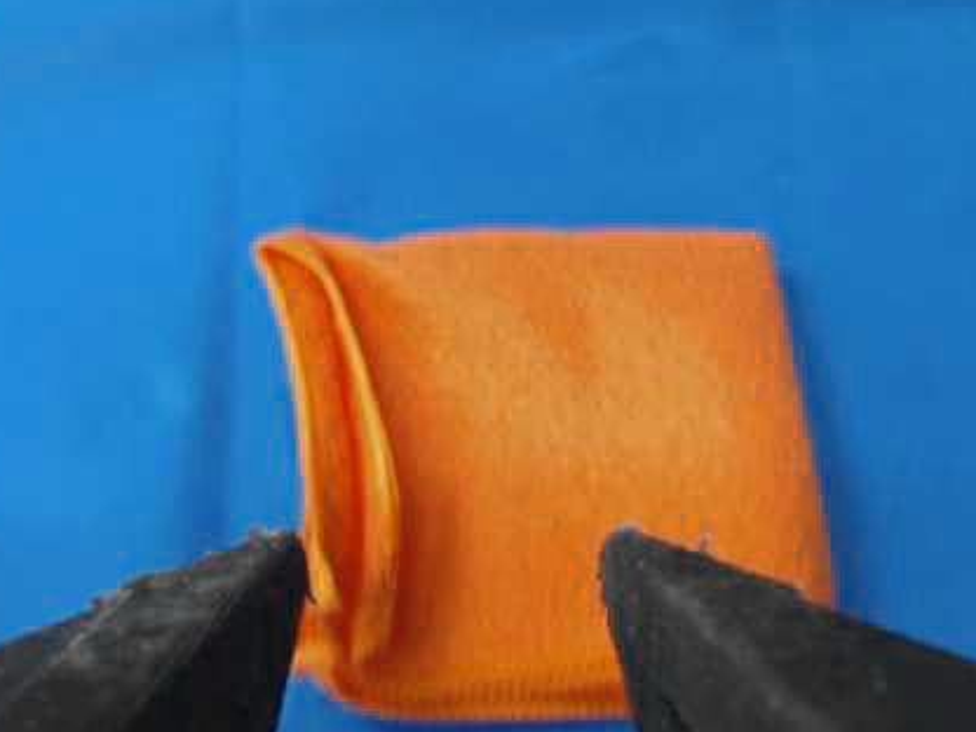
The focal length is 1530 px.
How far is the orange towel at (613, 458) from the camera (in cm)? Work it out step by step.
Real size ~ 12.9 cm
Opposite edges: (306, 487), (808, 440)
Size in pixels = sqrt((808 - 306)**2 + (487 - 440)**2) = 504 px
Distance = focal length * real size / size in pixels = 1530 * 12.9 / 504 = 39.2 cm
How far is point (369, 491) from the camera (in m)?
0.373
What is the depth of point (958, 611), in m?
0.372
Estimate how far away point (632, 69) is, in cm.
50.9
